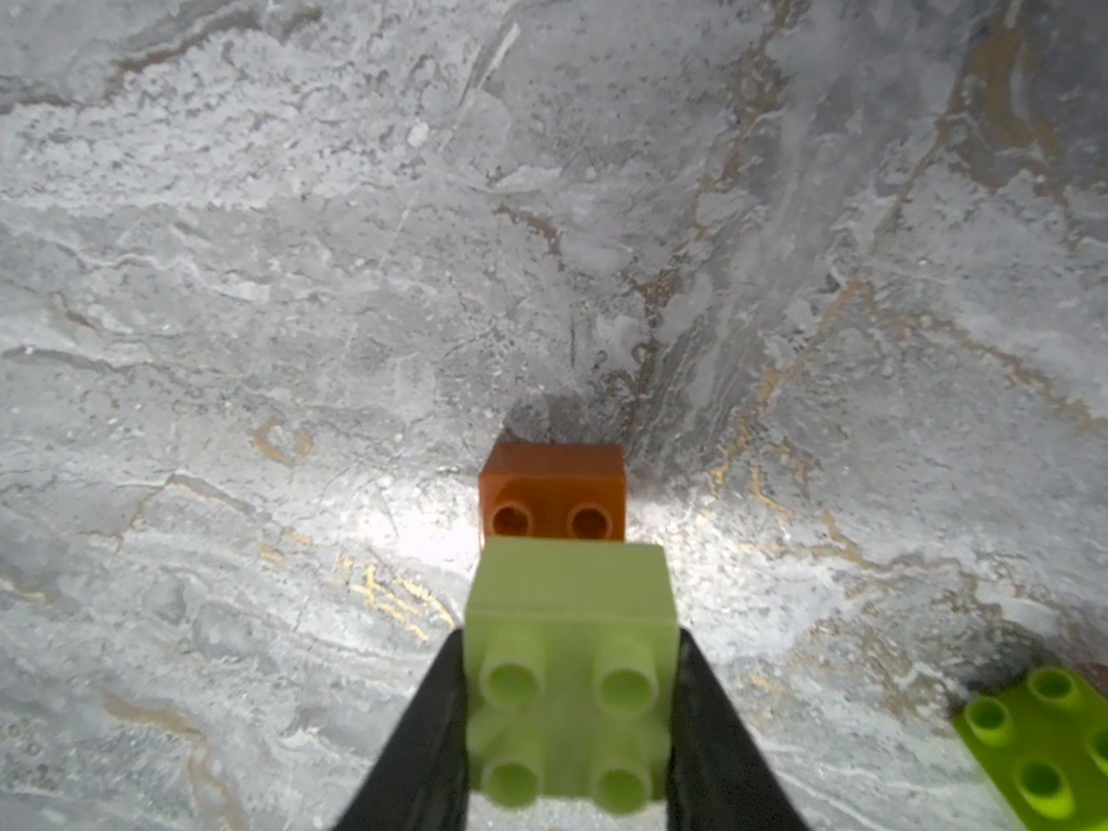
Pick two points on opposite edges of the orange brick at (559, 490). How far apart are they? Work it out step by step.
Physical span ≈ 3.1 cm
Edge pixels: (477, 487), (626, 493)
Apparent span = √((626 − 477)² + (493 − 487)²) = 149 px
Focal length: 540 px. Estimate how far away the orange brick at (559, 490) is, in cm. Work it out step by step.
Distance from the camera = focal length × physical span / apparent span = 540 × 3.1 / 149 = 11.2 cm
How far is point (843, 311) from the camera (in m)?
0.122
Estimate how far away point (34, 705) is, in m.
0.151
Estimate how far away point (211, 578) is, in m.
0.141
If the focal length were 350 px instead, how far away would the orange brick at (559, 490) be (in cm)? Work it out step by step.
Distance from the camera = focal length × physical span / apparent span = 350 × 3.1 / 149 = 7.3 cm
